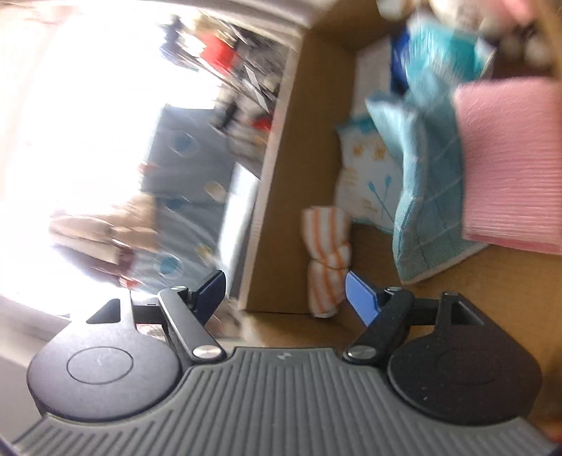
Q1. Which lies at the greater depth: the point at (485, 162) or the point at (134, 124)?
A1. I think the point at (134, 124).

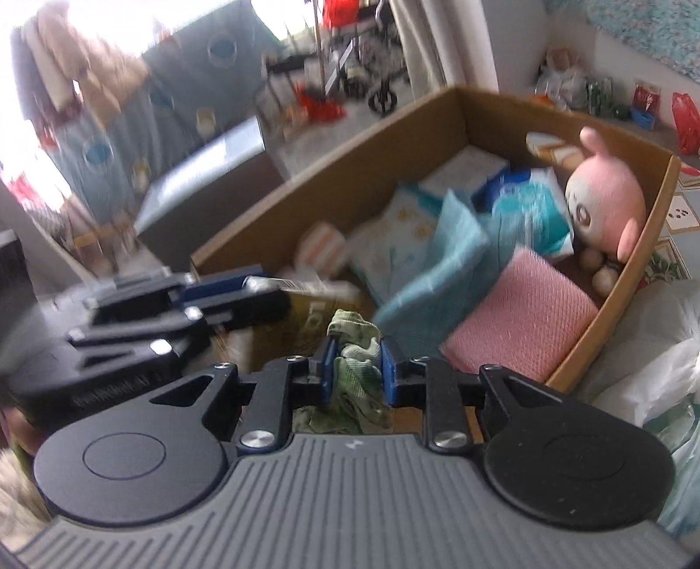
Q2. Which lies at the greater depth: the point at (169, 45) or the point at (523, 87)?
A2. I think the point at (169, 45).

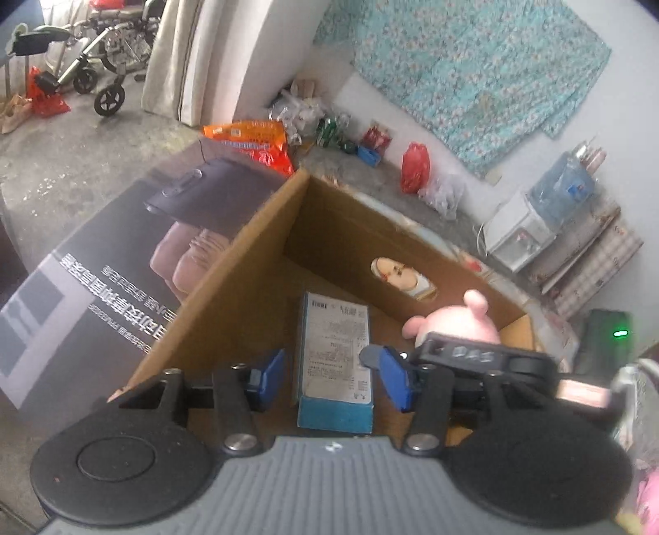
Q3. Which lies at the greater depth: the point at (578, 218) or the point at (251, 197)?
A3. I think the point at (578, 218).

